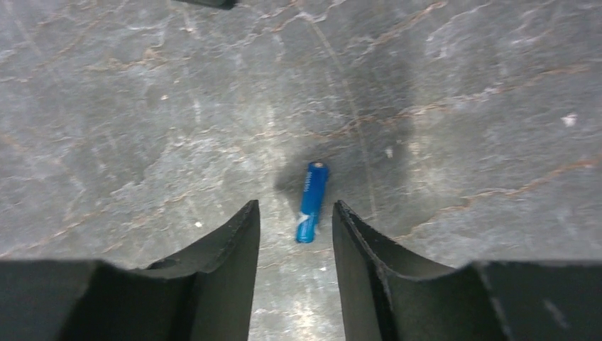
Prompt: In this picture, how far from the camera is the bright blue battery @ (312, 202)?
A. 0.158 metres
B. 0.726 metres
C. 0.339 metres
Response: A

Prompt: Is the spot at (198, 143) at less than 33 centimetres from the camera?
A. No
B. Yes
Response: B

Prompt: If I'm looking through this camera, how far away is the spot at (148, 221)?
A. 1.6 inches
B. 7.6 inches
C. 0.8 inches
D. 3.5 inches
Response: B

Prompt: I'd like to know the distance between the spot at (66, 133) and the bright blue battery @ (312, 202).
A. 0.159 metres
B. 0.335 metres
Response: A

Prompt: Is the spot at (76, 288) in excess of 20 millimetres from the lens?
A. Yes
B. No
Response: A

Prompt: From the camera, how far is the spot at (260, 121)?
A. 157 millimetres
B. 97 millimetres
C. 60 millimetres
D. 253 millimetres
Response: A

